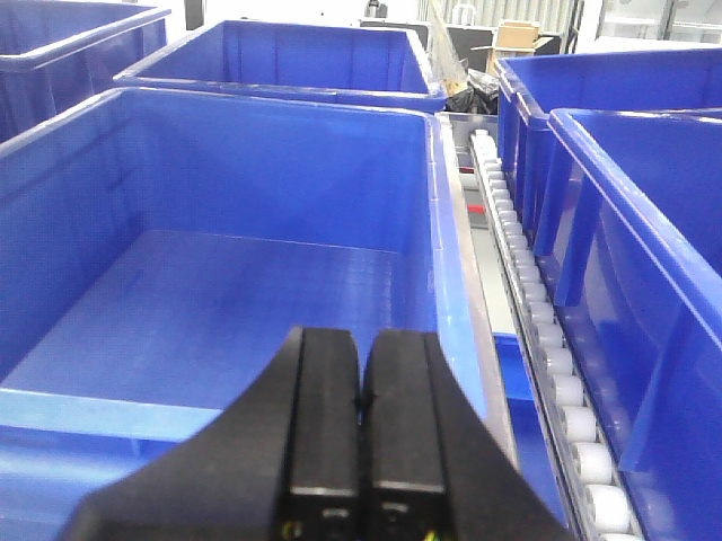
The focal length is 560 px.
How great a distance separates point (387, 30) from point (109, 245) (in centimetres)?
67.0

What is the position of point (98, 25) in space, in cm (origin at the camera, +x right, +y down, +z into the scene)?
(-45.9, -41.2, 105.4)

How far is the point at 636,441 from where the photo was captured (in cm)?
36.9

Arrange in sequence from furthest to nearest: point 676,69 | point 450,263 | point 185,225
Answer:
point 676,69 → point 185,225 → point 450,263

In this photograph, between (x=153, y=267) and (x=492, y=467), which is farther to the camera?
(x=153, y=267)

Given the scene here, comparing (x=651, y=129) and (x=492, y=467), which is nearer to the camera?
(x=492, y=467)

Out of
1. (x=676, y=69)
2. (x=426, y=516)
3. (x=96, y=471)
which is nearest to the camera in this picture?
(x=426, y=516)

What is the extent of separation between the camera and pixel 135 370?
443 millimetres

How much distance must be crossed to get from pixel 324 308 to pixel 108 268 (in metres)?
0.22

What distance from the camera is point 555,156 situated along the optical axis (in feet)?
1.85

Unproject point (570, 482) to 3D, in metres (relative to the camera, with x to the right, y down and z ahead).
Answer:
(0.160, 0.168, 0.402)

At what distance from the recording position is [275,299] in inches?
21.17

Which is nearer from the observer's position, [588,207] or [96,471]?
[96,471]

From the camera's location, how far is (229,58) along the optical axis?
3.332 feet

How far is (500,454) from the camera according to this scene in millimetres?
83

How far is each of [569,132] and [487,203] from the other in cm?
31.3

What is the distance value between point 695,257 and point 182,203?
0.48m

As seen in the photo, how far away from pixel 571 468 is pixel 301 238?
1.133ft

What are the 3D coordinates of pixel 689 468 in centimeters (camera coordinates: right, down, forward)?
(19.0, 12.3, 31.2)

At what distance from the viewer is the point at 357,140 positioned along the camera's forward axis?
56.4 centimetres

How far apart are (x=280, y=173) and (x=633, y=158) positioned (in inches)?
14.59

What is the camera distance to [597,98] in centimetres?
91.1

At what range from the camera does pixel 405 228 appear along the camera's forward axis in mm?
600
